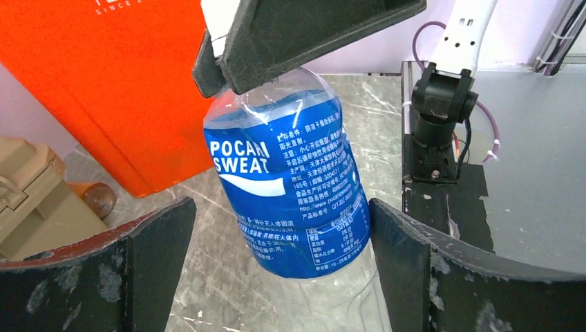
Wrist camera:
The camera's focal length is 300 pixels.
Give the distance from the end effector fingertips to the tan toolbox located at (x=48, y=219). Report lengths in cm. 38.7
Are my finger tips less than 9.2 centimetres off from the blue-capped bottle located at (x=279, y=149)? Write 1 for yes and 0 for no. 1
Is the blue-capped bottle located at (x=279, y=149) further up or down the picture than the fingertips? up
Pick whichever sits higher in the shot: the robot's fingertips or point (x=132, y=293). the robot's fingertips
